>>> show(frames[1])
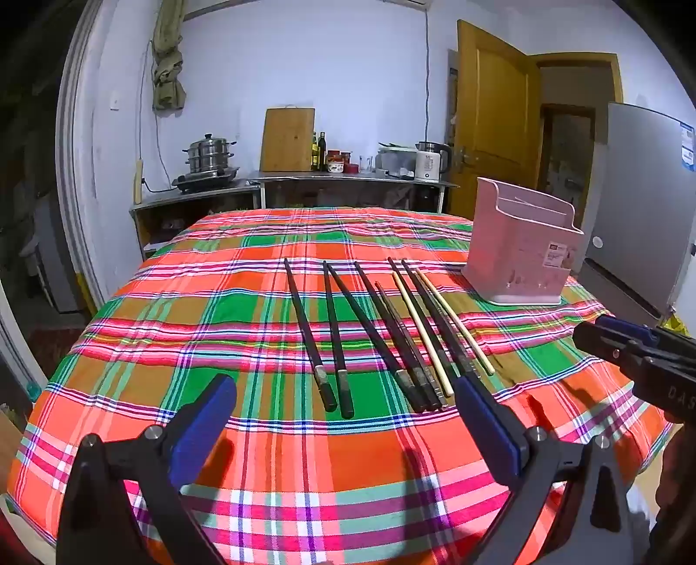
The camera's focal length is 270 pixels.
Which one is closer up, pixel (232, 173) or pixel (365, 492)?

pixel (365, 492)

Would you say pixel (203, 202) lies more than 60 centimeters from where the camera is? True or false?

true

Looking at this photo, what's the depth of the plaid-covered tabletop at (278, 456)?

13.1 centimeters

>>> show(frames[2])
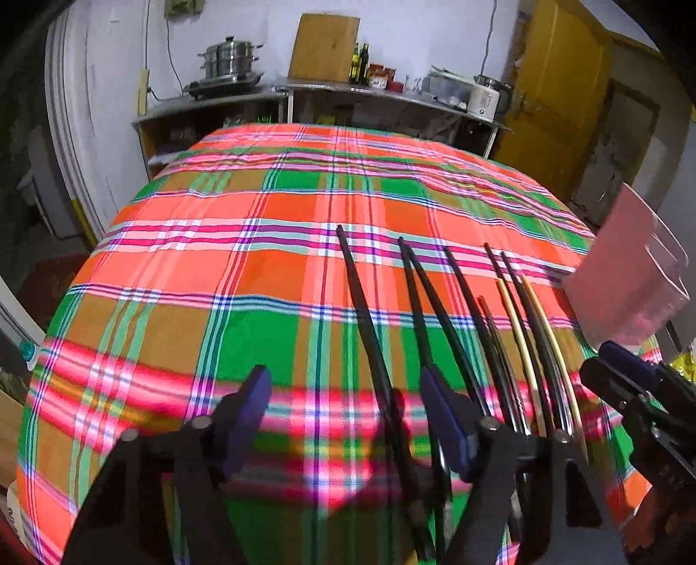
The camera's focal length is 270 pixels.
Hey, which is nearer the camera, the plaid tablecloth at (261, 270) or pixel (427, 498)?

pixel (427, 498)

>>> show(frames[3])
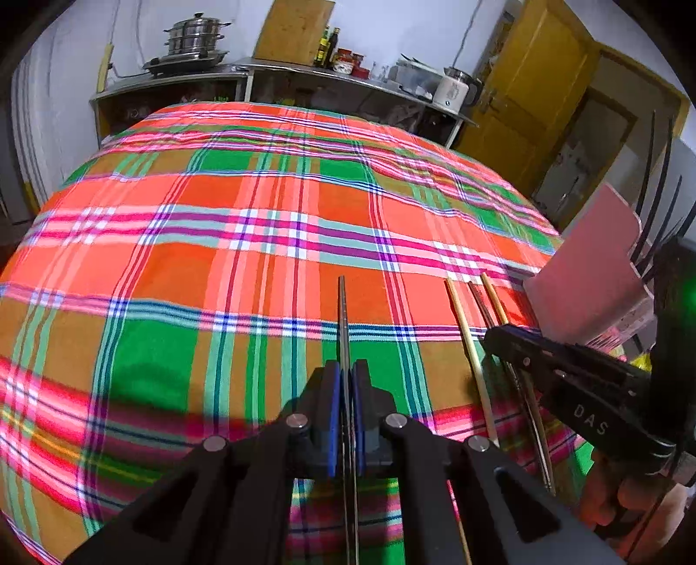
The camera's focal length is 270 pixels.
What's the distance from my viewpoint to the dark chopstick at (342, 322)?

13.8 centimeters

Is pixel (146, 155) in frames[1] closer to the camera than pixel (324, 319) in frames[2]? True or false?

false

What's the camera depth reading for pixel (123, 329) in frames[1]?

20.9 centimeters

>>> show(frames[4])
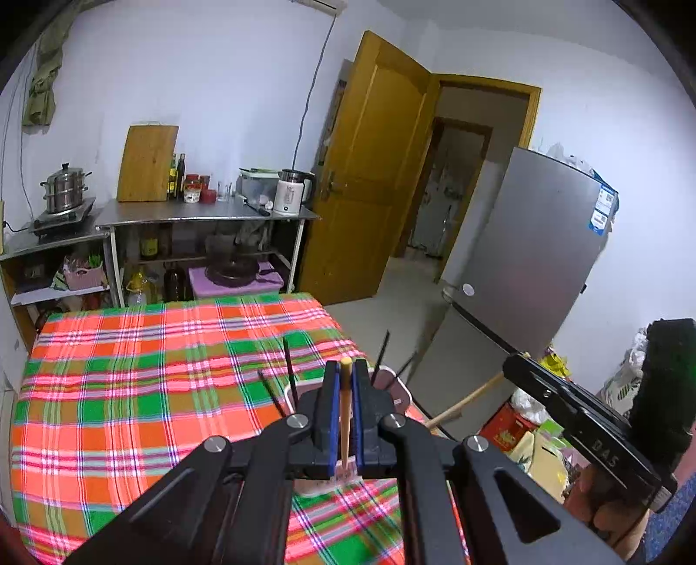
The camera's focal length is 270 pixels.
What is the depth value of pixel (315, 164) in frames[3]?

22.5 centimeters

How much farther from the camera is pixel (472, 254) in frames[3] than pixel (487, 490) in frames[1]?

11.4 centimeters

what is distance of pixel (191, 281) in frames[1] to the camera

29.5 centimeters

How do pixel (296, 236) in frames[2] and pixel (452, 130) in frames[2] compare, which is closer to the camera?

pixel (296, 236) in frames[2]

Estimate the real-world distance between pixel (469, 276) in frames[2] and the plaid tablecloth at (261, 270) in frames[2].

16.1 centimeters

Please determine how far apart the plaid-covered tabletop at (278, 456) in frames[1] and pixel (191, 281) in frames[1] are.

25.0 centimeters

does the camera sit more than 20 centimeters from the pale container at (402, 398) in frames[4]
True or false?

true

